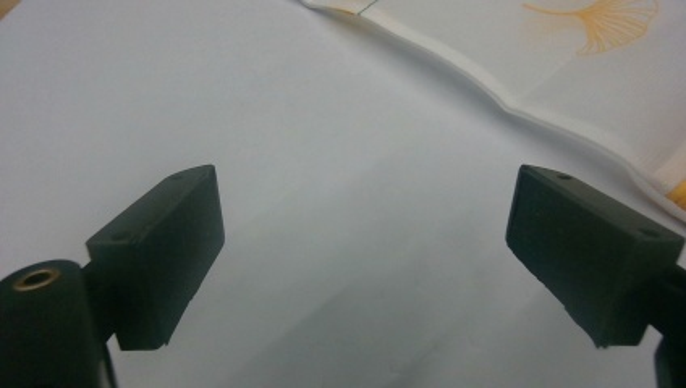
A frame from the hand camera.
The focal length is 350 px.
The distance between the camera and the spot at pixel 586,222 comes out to 7cm.
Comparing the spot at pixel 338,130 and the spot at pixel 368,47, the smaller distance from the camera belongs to the spot at pixel 338,130.
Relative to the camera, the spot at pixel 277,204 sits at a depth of 16cm.
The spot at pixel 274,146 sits 18cm from the camera.
